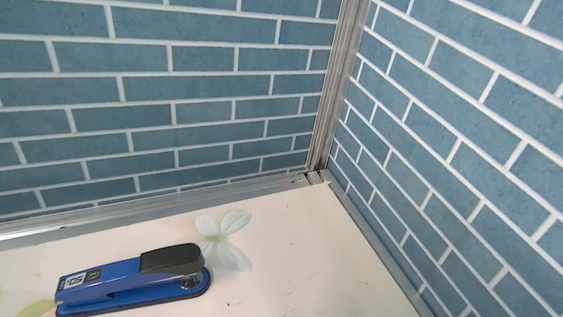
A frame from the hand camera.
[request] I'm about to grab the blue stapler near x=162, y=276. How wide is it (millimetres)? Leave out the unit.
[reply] 55
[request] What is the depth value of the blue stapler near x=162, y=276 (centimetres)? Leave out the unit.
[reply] 35.7
